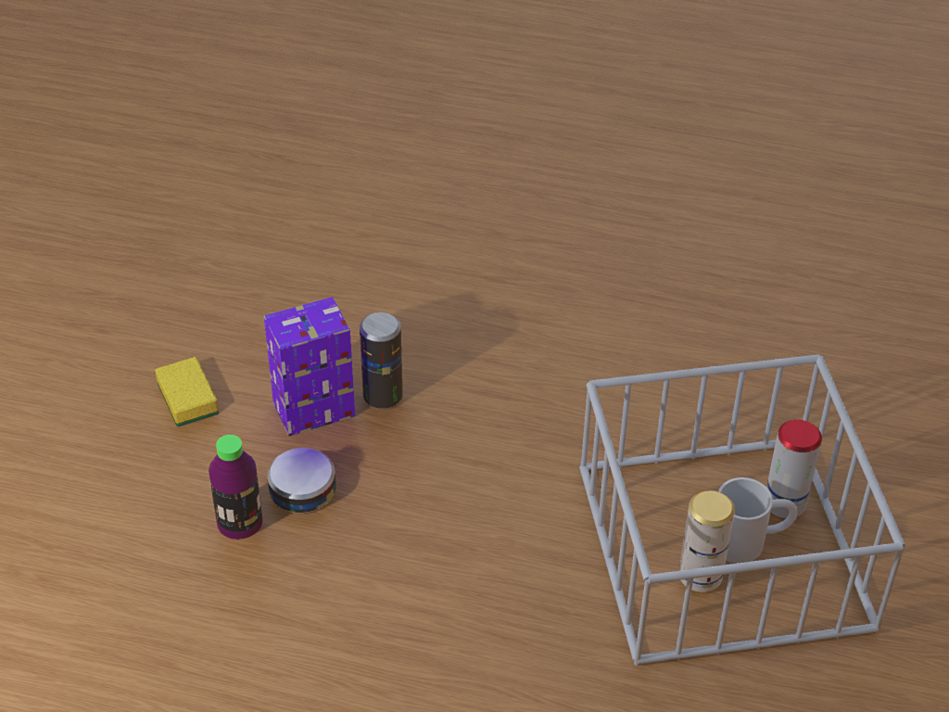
Q1. what is distance of the mug located at x=752, y=517 to the camera
Answer in a sentence.
A1. The depth is 2.00 meters.

Q2. Find the real distance, not the image one, between the box located at x=310, y=365 and the spot at pixel x=284, y=263. Tell me briefly.
A2. Around 0.35 meters, point to point.

Q3. Could you estimate how far the can located at x=707, y=537 is from the camera? Answer in a sentence.
A3. That's 1.95 meters.

